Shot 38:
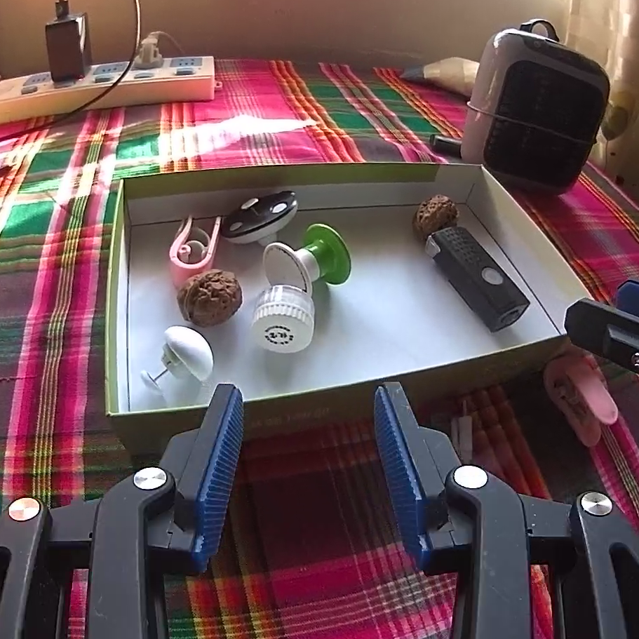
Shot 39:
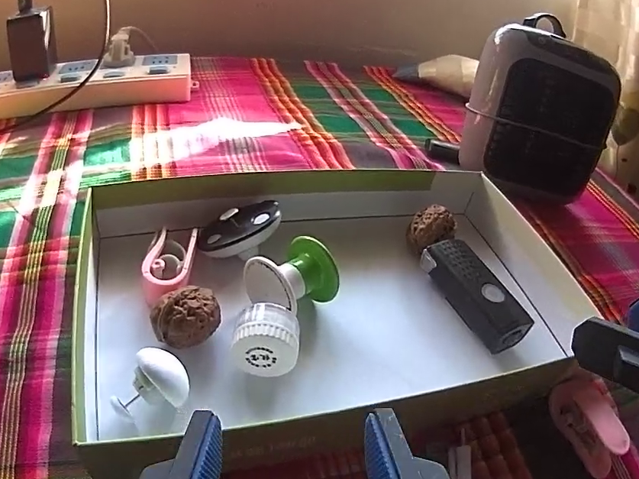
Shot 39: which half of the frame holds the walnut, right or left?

left

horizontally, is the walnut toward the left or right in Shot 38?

left

